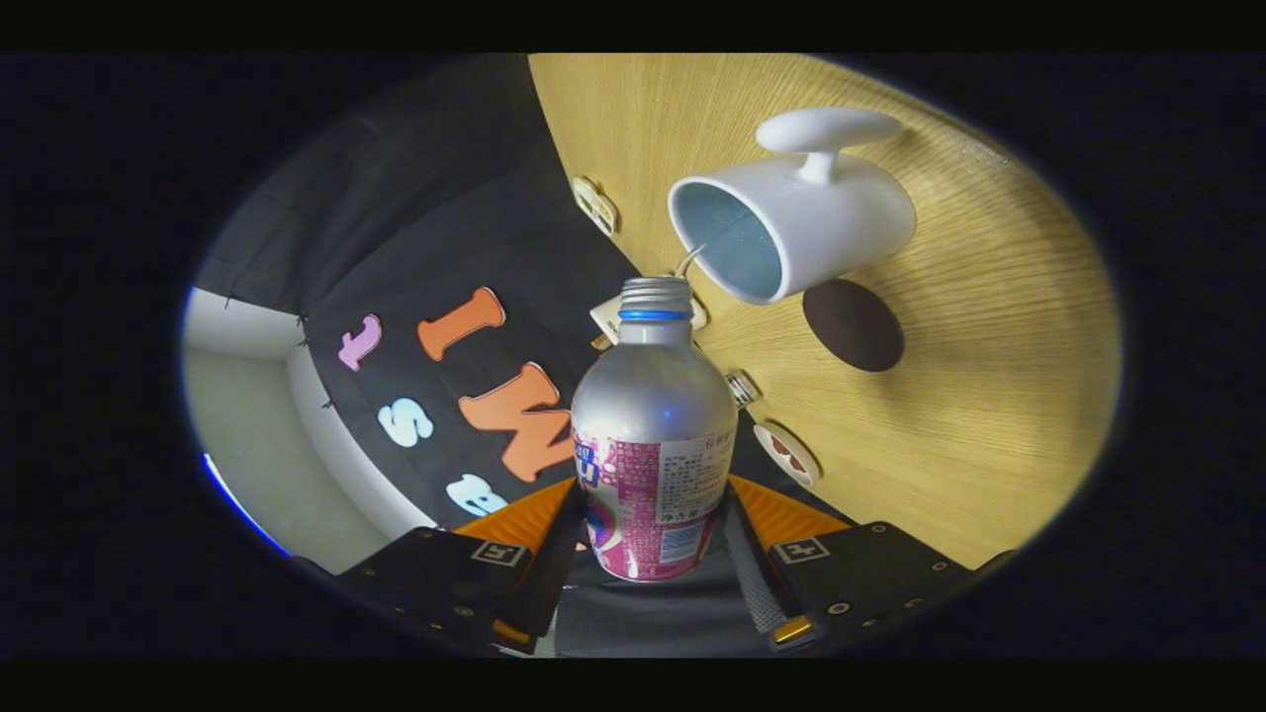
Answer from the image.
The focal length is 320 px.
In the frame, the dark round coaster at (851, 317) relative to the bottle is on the right.
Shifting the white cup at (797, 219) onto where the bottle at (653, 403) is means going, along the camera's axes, 54 mm to the left, 76 mm down and 4 mm forward.
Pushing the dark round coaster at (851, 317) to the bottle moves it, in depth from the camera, closer
